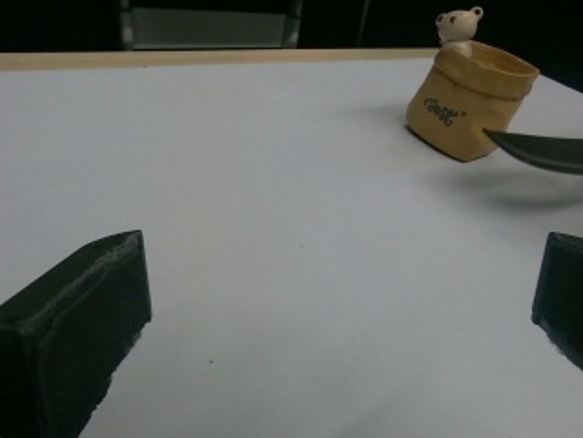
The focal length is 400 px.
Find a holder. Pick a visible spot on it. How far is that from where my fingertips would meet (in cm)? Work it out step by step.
Where the fingertips would meet: at (339, 245), depth ≈ 11.4 cm
Holder: at (469, 101), depth ≈ 30.2 cm
Forward = object depth - fingertip depth = 30.2 - 11.4 = 18.8 cm
Right of the fingertips ≈ 11.6 cm
Down from the fingertips ≈ -9.8 cm
Straight-line distance = √(forward² + right² + down²) = √(18.8² + 11.6² + (-9.8)²) = 24.2 cm
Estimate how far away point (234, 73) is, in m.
0.382
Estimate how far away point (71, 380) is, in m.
0.061
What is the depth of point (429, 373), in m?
0.174
